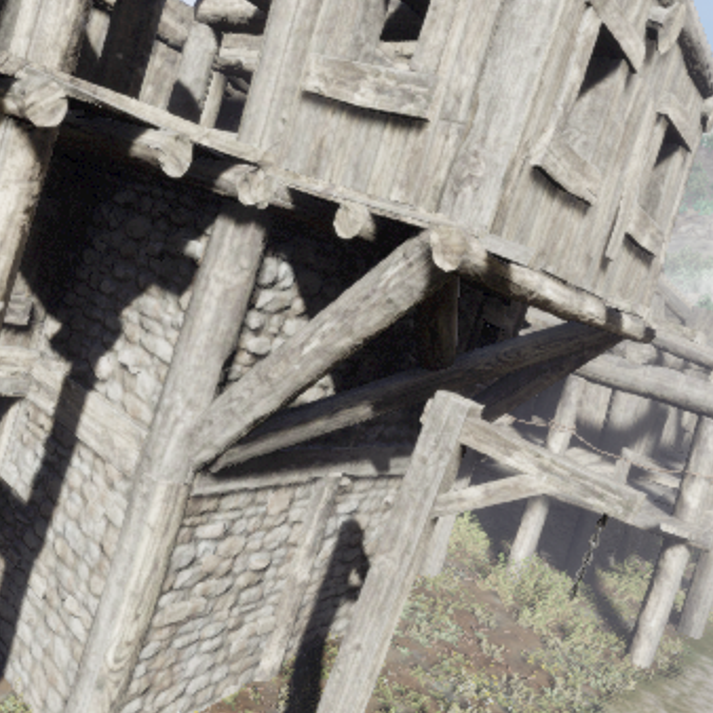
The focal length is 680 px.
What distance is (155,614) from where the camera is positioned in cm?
670

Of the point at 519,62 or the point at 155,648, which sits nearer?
the point at 519,62

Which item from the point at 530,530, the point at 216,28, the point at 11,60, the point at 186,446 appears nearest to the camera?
the point at 11,60

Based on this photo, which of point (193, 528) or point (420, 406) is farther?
point (420, 406)

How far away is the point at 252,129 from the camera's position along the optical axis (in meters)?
5.90

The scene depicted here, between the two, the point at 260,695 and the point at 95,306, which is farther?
the point at 260,695

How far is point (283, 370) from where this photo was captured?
5.65 meters

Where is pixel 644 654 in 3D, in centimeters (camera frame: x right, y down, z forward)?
(484, 506, 1220)

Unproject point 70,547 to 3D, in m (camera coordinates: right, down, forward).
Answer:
(-3.01, 2.00, 6.86)

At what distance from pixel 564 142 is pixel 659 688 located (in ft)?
31.0

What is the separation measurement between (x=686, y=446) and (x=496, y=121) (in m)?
17.4

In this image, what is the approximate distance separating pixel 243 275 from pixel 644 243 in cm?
450

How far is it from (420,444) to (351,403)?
175 cm

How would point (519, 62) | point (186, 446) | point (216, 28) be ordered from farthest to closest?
point (216, 28) > point (186, 446) > point (519, 62)

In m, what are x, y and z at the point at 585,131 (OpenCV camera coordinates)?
(1.98, -1.98, 6.10)

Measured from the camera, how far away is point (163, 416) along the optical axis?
621 centimetres

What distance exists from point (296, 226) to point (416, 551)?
3.28 m

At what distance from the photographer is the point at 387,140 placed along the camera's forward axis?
17.6ft

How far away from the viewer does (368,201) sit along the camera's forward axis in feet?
17.4

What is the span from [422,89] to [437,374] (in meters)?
3.17

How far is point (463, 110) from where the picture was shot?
16.5 feet

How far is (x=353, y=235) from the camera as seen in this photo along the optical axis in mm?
5344

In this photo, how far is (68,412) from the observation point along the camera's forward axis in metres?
7.05
